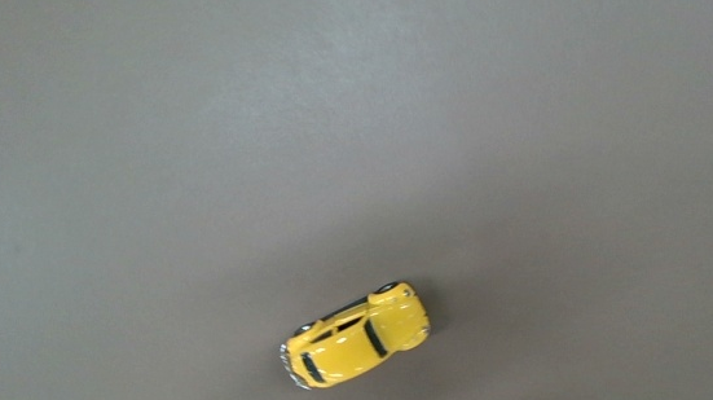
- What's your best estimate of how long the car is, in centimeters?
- ~10.7 centimetres
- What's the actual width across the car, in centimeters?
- ~4.8 centimetres
